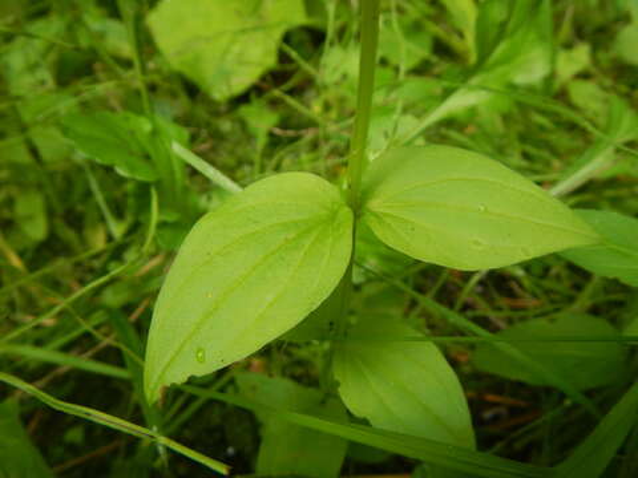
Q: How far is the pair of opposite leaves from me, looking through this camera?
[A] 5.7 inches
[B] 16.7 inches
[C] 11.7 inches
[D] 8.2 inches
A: [A] 5.7 inches
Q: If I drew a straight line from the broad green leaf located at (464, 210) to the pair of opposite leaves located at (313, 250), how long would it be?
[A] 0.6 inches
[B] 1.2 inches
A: [B] 1.2 inches
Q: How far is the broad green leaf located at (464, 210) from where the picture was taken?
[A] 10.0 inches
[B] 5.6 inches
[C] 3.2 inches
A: [B] 5.6 inches
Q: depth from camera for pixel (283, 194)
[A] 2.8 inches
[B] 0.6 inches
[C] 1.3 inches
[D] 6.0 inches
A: [D] 6.0 inches
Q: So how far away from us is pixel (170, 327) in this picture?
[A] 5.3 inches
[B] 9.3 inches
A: [A] 5.3 inches
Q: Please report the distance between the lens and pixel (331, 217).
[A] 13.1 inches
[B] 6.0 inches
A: [B] 6.0 inches
